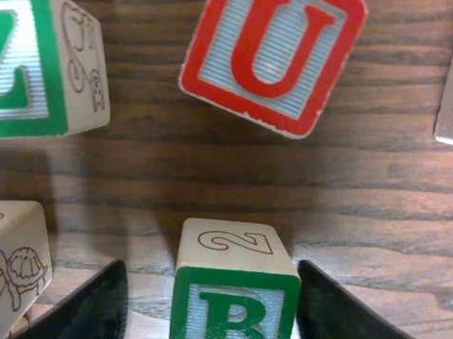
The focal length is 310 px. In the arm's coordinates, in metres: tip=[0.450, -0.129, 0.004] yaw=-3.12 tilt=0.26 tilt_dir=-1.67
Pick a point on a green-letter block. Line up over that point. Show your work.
Green-letter block: pixel (238, 281)
Spot straight below the gripper: (204, 278)
Gap right in the picture ≈ 0.007 m
Gap up in the picture ≈ 0.012 m
Picture right, in the arm's axes = (cos(yaw), sin(yaw)) = (cos(-3.12), sin(-3.12)) = (-1.000, -0.022)
Picture up, in the arm's axes = (-sin(yaw), cos(yaw)) = (0.022, -1.000)
Move = gap right × picture right + gap up × picture up = 0.007 × (-1.000, -0.022) + 0.012 × (0.022, -1.000) = (-0.007, -0.012) m
Goal = tip + move = (0.450, -0.129) + (-0.007, -0.012) = (0.443, -0.141) m
Distance to move = √((-0.007)² + (-0.012)²) = 0.014 m
Already lined up (within 0.02 m)? 0.014 < 0.02, so yes
